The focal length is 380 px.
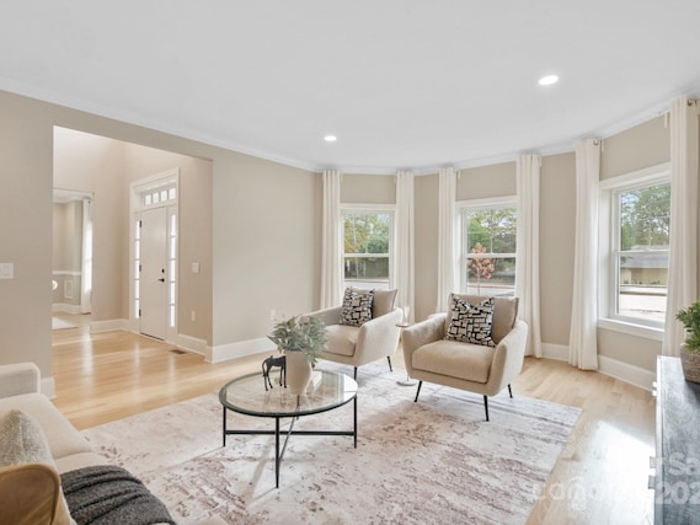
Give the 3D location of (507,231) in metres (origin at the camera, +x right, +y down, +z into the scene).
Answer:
(2.13, -0.42, 5.16)

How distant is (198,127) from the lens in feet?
13.4

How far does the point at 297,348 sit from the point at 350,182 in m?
3.84

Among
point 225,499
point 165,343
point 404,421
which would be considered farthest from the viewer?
point 165,343

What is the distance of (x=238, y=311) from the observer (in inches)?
190

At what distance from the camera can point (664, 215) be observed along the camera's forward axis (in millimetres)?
3618

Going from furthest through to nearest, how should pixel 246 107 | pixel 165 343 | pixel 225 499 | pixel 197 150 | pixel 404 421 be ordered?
1. pixel 165 343
2. pixel 197 150
3. pixel 246 107
4. pixel 404 421
5. pixel 225 499

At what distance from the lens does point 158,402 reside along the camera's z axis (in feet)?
10.7

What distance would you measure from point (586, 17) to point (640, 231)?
256 centimetres

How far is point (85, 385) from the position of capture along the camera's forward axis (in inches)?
146

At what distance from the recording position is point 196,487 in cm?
208

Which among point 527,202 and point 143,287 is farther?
point 143,287

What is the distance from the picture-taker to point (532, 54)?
2.56 meters

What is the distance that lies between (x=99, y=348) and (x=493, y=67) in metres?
5.60

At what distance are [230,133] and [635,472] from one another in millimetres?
4504

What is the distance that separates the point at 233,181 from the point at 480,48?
322 cm

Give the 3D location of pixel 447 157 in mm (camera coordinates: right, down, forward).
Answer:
(1320, -1419, 5192)

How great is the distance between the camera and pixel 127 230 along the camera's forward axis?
642 cm

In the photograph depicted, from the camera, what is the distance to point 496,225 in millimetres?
5256

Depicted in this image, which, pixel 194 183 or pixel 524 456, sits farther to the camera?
pixel 194 183

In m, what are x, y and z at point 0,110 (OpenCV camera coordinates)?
(-2.76, -1.21, 3.07)

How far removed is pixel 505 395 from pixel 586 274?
67.5 inches
